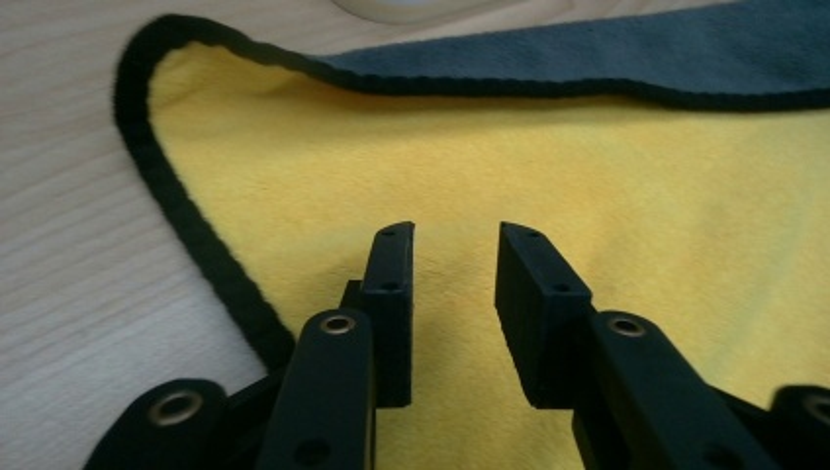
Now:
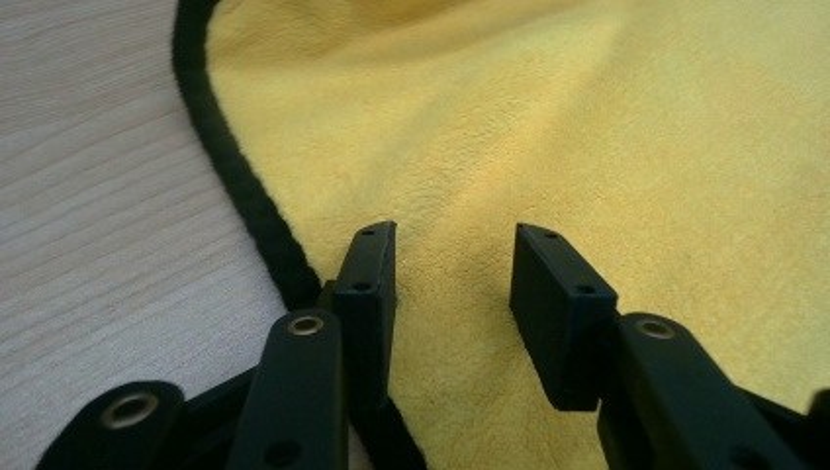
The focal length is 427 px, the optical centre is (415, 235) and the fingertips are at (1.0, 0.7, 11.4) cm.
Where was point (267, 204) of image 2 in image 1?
[219, 248]
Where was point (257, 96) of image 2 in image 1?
[202, 141]
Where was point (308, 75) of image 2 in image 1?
[252, 115]
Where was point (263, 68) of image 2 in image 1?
[207, 113]
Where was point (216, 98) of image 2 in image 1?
[161, 148]
